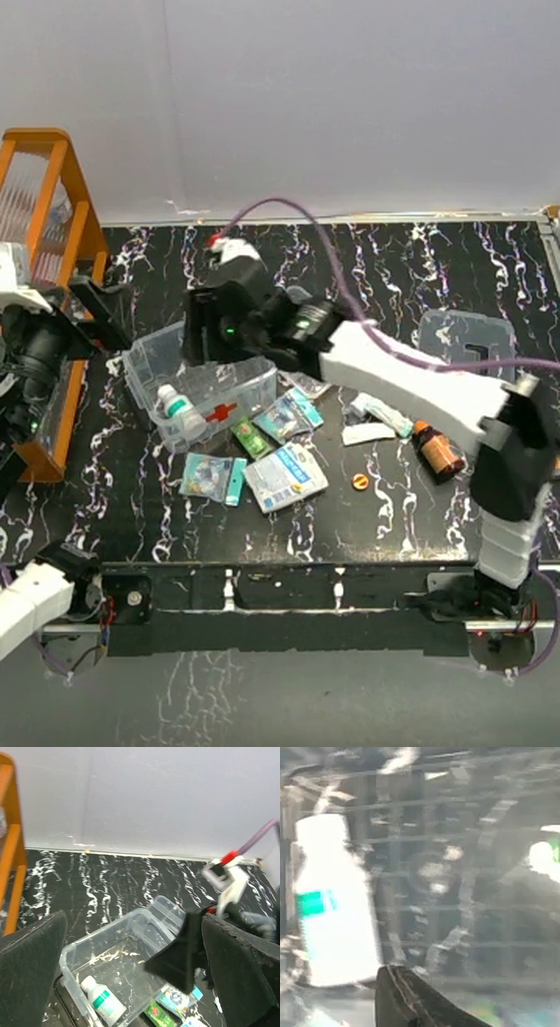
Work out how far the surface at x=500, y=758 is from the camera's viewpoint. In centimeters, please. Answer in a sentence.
It's roughly 33.7 centimeters from the lens.
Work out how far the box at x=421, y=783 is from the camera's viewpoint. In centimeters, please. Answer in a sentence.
It's roughly 34.7 centimeters from the lens.
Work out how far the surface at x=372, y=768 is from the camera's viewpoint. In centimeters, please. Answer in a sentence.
It's roughly 35.3 centimeters from the lens.
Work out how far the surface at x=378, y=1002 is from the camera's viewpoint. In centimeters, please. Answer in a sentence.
It's roughly 14.2 centimeters from the lens.
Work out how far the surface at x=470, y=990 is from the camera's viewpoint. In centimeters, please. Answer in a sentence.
It's roughly 33.7 centimeters from the lens.
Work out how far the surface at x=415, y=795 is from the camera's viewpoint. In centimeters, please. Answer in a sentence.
It's roughly 34.7 centimeters from the lens.
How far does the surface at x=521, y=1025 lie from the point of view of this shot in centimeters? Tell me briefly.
Approximately 33.1 centimeters.
